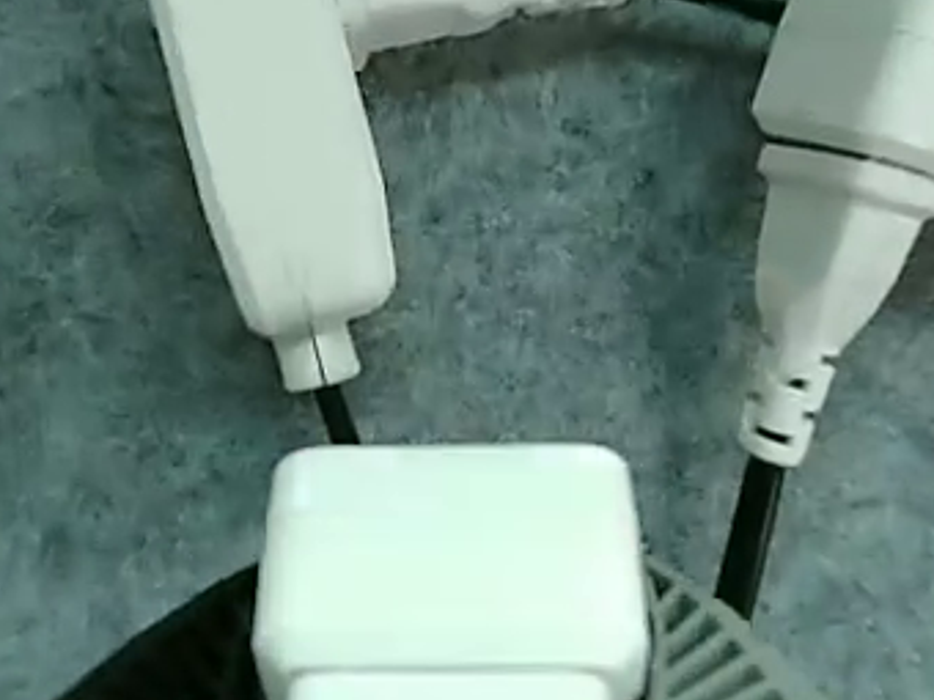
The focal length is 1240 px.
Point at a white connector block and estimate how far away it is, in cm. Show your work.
Location: (278, 141)
Opposite edges: (194, 166), (367, 121)
Apparent size = √((367 - 194)² + (166 - 121)²) = 179 px
True size ≈ 2.0 cm
Depth = focal length · true size / apparent size = 1240 · 2.0 / 179 = 13.9 cm
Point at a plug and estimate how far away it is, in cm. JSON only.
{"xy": [427, 640], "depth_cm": 10.4}
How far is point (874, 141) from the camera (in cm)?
13.5
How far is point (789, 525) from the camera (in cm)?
16.8
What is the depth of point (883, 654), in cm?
16.9
